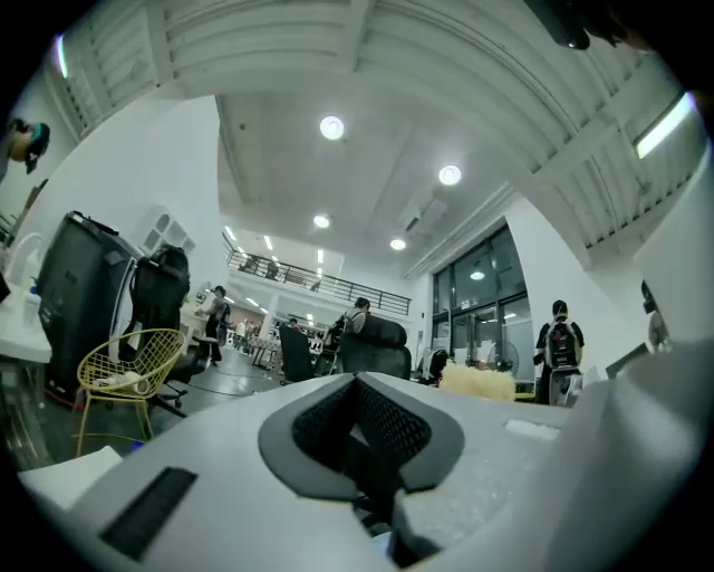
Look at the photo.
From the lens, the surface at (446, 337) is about 4.66 m away.
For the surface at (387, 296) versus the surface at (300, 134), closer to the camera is the surface at (300, 134).
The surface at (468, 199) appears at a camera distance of 4.14 m.
